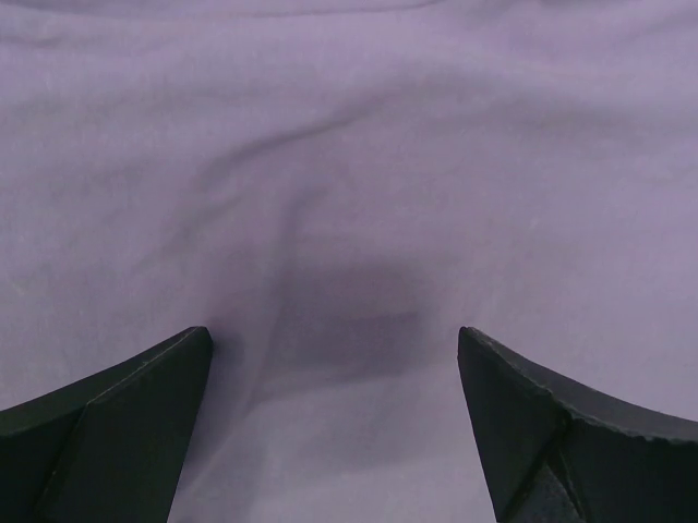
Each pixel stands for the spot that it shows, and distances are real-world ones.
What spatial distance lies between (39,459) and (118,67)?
0.413 ft

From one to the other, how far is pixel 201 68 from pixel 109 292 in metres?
0.086

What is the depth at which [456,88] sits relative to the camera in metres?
0.160

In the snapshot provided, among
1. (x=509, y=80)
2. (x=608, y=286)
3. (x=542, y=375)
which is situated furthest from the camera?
(x=608, y=286)

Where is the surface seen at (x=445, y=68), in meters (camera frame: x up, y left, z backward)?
(0.074, -0.033, -0.158)

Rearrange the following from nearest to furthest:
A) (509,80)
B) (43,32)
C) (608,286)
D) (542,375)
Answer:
(542,375)
(43,32)
(509,80)
(608,286)

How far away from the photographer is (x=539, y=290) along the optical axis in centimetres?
18.2

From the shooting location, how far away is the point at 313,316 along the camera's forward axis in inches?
6.61

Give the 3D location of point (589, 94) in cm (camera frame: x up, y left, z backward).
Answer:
(6.9, -9.4, -16.9)

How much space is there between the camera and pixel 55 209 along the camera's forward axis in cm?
14.6

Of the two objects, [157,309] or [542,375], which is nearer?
[542,375]

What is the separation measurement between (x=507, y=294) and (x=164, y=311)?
13.8cm

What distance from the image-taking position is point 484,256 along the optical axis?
175 millimetres

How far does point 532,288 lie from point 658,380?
0.279ft

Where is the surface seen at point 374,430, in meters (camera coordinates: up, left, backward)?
(-0.071, -0.008, -0.181)

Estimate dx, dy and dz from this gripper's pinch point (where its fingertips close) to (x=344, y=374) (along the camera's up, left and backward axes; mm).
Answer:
(-20, -3, -26)

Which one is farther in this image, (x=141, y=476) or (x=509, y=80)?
(x=509, y=80)

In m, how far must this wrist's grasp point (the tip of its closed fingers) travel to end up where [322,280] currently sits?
0.026

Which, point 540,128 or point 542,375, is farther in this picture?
point 540,128

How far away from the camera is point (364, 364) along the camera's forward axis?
17.5 centimetres

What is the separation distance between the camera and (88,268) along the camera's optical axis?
5.95 inches

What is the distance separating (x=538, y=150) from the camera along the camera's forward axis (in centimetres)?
17.0

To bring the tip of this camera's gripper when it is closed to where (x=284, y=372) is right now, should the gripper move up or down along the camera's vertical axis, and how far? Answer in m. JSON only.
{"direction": "down", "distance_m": 0.018}

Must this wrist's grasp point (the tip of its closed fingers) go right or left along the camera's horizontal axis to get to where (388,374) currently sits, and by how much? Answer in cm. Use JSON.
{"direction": "right", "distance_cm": 2.2}

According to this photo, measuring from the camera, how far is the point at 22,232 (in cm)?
14.5

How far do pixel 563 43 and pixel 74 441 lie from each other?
197 millimetres

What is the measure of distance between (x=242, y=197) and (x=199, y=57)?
49 millimetres
